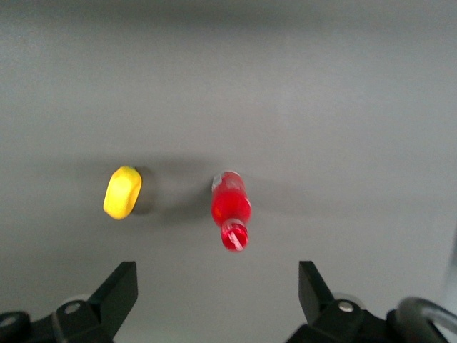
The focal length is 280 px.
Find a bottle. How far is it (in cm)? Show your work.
Pixel: (230, 205)
Opposite edges: (211, 211), (250, 211)
Apparent span = 250 − 211 = 39 px
True span ≈ 4.8 cm
Depth = focal length × true span / apparent span = 280 × 4.8 / 39 = 34.5 cm
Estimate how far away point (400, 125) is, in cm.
45.4
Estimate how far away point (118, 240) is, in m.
0.463
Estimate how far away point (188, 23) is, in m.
0.394
